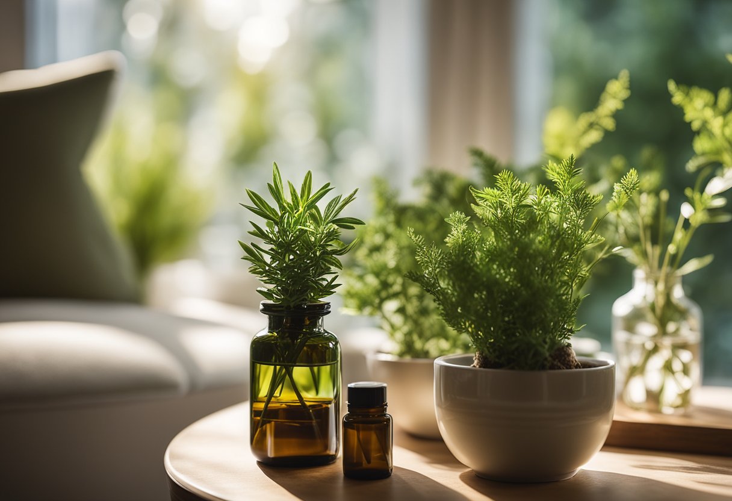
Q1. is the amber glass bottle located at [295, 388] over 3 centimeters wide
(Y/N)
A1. Y

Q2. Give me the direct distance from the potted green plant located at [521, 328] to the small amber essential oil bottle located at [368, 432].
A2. 13.1 centimeters

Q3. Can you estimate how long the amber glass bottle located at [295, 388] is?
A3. 11.3 centimeters

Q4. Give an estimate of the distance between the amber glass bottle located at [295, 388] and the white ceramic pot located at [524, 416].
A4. 16.7 centimeters

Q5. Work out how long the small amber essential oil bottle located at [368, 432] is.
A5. 6.8 centimeters

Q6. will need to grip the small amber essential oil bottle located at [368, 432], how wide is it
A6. 3.4 centimeters

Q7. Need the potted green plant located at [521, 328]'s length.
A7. 20.2 centimeters

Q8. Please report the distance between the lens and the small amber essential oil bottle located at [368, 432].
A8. 77.0 centimeters

